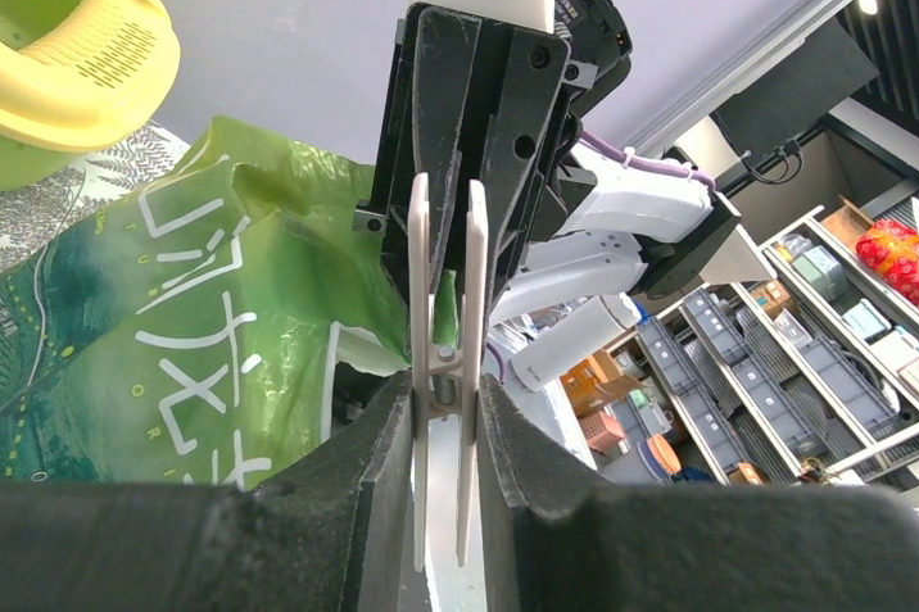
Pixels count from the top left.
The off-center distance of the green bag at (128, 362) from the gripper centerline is 10.2 centimetres left.
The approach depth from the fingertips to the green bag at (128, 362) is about 1.8 centimetres.
